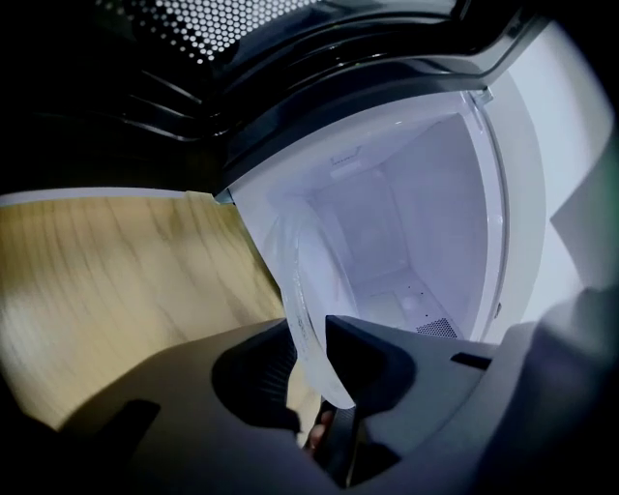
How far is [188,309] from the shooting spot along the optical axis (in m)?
0.07

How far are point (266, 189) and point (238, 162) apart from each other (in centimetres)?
3.5

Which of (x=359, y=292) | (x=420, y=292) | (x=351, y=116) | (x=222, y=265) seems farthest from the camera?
(x=359, y=292)

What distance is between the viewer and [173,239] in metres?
0.07

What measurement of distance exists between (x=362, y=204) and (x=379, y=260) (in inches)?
6.04

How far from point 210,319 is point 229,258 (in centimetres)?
5.1

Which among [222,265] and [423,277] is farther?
[423,277]

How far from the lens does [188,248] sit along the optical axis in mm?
81

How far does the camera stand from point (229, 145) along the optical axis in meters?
0.07

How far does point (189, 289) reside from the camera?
2.90 inches

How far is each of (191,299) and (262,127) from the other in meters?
0.11

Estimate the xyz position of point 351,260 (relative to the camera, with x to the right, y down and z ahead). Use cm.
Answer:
(11.2, 3.6, 38.5)

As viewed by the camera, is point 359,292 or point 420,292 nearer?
point 420,292

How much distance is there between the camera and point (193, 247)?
0.09m

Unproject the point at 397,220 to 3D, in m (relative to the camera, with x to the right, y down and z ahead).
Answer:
(0.212, -0.065, 0.323)

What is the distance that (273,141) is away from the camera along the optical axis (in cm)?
7.6

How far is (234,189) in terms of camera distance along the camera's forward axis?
109 mm
